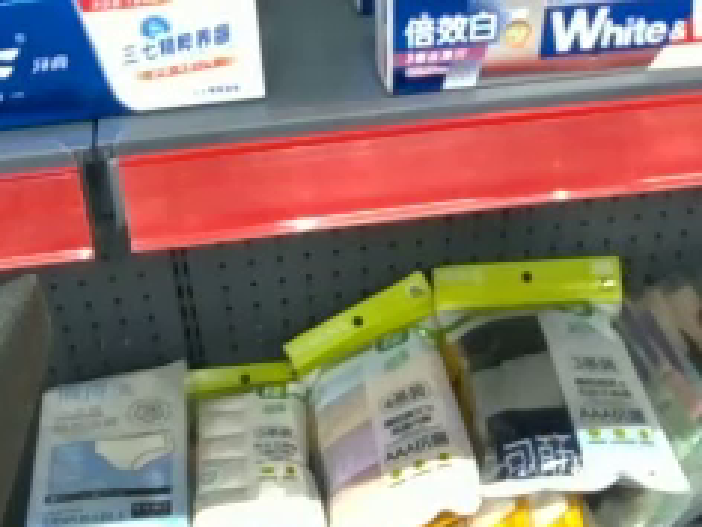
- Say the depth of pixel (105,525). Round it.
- 71 cm.
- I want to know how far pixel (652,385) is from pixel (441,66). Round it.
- 49 cm.
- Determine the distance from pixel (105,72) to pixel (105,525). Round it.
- 42 cm.
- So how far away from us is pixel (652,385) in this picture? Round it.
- 82 cm.
